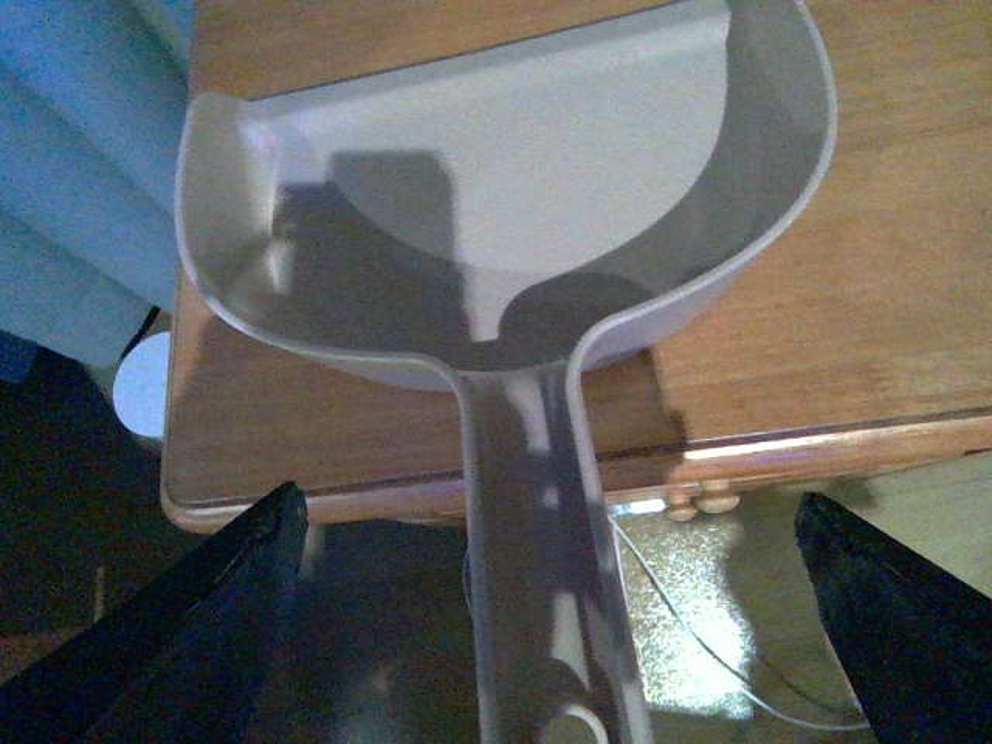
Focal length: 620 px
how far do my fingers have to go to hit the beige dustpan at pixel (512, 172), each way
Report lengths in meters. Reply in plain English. The hand-frame displacement from the fingertips to the beige dustpan at pixel (512, 172) is 0.002 meters left, 0.018 meters up and 0.178 meters forward.
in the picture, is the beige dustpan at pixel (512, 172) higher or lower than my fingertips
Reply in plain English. In the picture, the beige dustpan at pixel (512, 172) appears higher than the fingertips.
